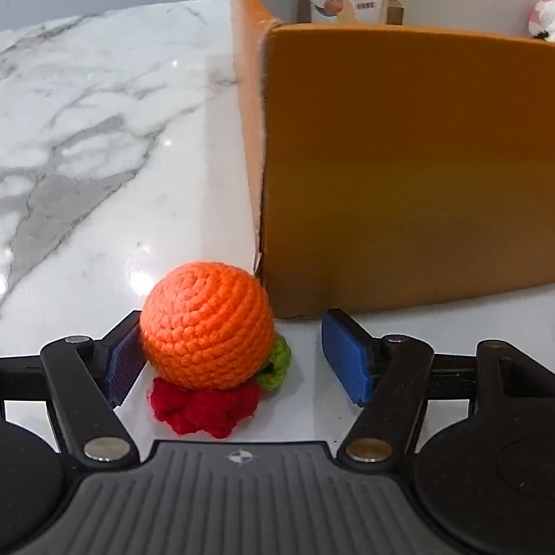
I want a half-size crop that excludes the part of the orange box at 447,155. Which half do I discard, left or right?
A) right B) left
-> A)
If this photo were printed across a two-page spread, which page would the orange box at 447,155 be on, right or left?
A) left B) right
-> B)
